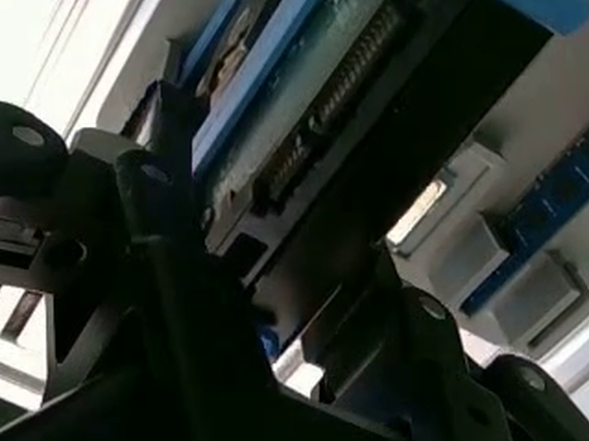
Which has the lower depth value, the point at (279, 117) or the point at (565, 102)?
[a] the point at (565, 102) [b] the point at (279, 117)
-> [b] the point at (279, 117)
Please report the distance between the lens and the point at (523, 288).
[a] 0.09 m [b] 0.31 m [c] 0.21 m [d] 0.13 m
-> [b] 0.31 m
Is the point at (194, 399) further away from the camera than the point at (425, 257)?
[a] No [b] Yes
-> [a] No
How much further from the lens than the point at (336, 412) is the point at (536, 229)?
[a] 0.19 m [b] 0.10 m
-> [a] 0.19 m
